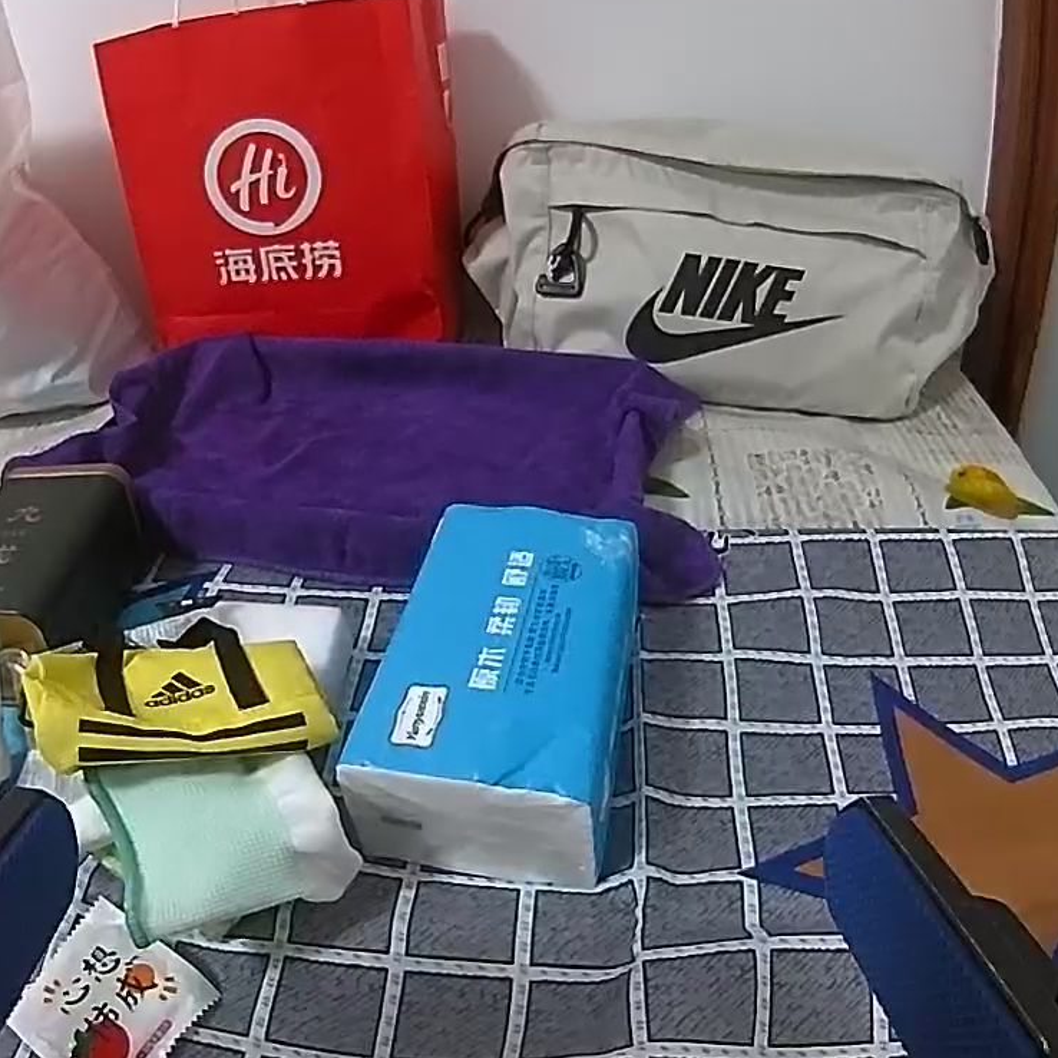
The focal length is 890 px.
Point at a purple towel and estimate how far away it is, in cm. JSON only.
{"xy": [326, 458], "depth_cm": 54.0}
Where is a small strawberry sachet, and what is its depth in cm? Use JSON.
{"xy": [111, 1008], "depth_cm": 26.2}
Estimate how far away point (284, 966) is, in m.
0.280
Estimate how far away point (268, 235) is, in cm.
58.6
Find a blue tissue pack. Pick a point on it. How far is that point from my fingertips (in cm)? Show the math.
Where the fingertips would meet: pixel (458, 786), depth: about 12.9 cm
Blue tissue pack: pixel (476, 761), depth: about 28.3 cm
Ahead = object depth - fingertip depth = 28.3 - 12.9 = 15.4 cm
Right of the fingertips: about 0.7 cm
Down from the fingertips: about 3.5 cm
Straight-line distance = sqrt(ahead^2 + right^2 + down^2) = sqrt(15.4^2 + 0.7^2 + 3.5^2) = 15.8 cm
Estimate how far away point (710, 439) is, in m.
0.539
